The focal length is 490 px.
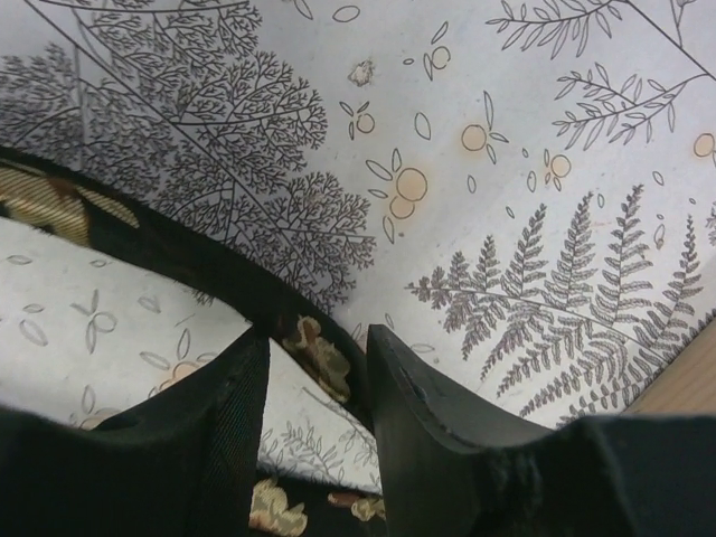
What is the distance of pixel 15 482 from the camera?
0.030 m

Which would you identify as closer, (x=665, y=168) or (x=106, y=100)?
(x=106, y=100)

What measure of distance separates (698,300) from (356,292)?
0.473 feet

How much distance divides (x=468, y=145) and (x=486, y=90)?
0.056ft

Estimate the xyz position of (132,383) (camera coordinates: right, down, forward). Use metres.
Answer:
(-0.074, 0.038, 0.153)

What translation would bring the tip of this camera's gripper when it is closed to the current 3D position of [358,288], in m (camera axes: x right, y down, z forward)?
(0.012, -0.013, 0.014)

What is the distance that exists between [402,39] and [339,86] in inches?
0.86

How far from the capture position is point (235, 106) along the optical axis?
13.2 cm

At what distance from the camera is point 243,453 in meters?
0.094

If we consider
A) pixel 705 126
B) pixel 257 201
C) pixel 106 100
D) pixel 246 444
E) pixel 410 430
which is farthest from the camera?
pixel 705 126

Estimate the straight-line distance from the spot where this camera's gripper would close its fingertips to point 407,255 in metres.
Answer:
0.040

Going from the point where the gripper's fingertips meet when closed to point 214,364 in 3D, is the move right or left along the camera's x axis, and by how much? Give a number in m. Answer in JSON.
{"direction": "left", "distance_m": 0.019}

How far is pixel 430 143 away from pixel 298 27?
5.1 centimetres

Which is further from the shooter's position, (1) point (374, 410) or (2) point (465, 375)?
(2) point (465, 375)

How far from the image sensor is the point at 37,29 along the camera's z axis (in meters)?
0.113

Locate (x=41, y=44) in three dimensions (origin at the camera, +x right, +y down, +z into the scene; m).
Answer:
(-0.079, -0.056, 0.115)

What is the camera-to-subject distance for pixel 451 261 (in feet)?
0.551

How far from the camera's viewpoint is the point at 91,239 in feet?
0.358

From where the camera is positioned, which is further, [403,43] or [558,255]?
[558,255]

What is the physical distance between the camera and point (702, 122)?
0.571 feet

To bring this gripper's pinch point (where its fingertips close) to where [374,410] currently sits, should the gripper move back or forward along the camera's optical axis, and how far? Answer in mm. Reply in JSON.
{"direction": "back", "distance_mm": 24}

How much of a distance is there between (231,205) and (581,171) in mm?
117

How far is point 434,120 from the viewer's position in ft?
0.488

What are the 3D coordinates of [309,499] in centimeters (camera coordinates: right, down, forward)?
(-1.9, 8.9, 18.3)

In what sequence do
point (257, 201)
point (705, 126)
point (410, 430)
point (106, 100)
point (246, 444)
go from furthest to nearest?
point (705, 126) > point (257, 201) > point (106, 100) > point (246, 444) > point (410, 430)

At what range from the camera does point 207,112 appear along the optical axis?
131mm
